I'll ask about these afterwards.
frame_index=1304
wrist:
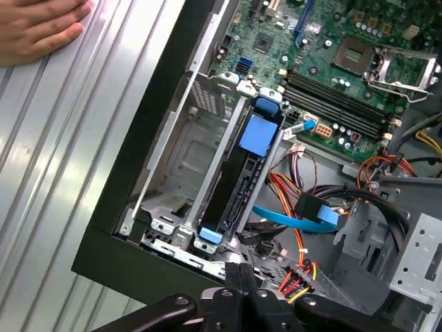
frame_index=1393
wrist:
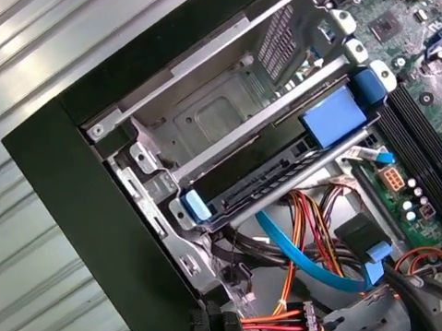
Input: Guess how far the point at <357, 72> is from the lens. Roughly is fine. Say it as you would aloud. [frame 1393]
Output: One hundred ninety-six millimetres
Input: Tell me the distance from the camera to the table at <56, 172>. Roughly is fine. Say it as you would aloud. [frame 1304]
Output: Three hundred seventy-five millimetres
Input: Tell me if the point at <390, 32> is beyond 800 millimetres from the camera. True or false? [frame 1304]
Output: False
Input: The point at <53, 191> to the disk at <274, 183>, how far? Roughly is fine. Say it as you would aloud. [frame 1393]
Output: One hundred seventeen millimetres
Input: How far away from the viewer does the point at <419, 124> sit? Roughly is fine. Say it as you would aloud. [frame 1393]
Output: Three hundred thirty-six millimetres
